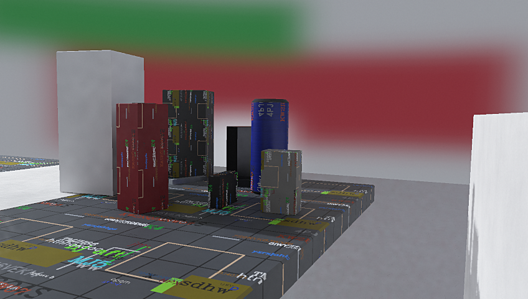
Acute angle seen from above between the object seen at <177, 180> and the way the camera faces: 47°
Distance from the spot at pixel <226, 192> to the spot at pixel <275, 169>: 0.076 m
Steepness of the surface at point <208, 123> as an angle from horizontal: 90°
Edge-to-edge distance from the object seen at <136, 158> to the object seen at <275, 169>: 0.110 m
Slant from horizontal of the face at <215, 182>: 90°
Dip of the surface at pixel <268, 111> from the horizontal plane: 90°
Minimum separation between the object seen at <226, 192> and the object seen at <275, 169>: 0.048 m
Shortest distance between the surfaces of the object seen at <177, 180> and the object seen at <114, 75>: 0.043 m
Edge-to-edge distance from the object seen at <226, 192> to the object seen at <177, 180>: 0.150 m
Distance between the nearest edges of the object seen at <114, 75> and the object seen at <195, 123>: 0.090 m
